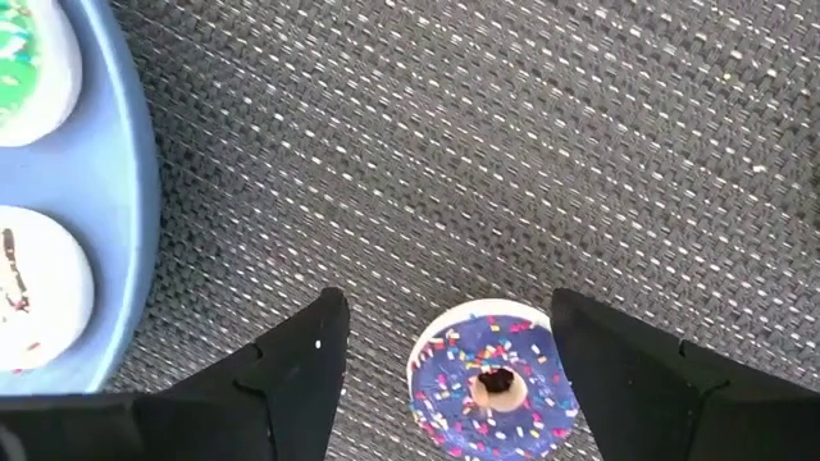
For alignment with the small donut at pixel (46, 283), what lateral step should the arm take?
For the small donut at pixel (46, 283): 11.3 centimeters to the left.
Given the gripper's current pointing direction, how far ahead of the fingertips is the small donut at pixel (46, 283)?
Roughly 0.7 centimeters ahead of the tips.
